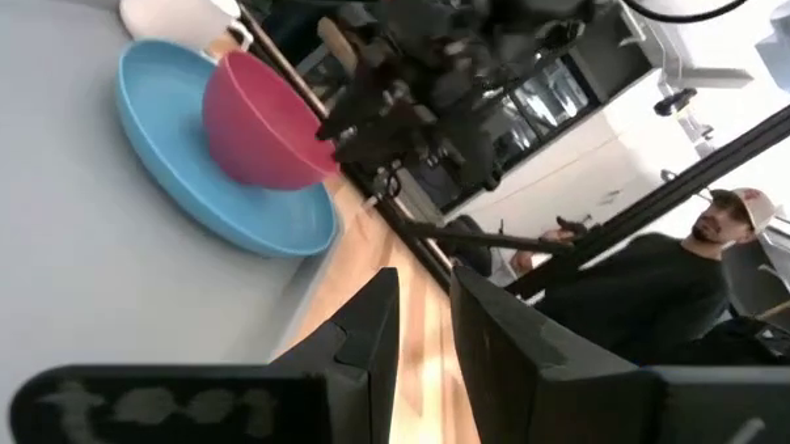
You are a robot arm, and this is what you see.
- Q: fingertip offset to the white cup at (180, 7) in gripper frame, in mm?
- left by 223 mm, then up by 104 mm, then forward by 368 mm
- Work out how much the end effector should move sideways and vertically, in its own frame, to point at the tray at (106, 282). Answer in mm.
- left by 189 mm, then down by 76 mm
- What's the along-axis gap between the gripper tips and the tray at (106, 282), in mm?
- about 135 mm
